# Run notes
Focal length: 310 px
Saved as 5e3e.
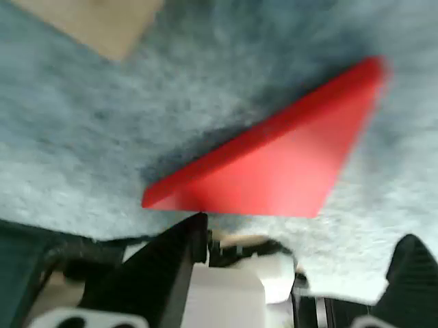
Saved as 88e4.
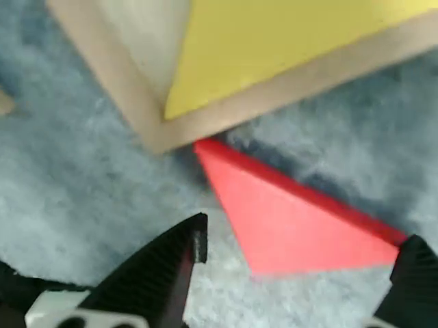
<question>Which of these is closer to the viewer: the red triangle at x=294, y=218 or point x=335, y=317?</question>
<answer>the red triangle at x=294, y=218</answer>
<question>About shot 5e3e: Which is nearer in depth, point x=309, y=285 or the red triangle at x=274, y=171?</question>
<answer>the red triangle at x=274, y=171</answer>
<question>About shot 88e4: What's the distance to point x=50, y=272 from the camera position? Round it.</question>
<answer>about 17 cm</answer>
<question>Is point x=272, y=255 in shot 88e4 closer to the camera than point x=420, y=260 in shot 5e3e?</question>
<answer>no</answer>
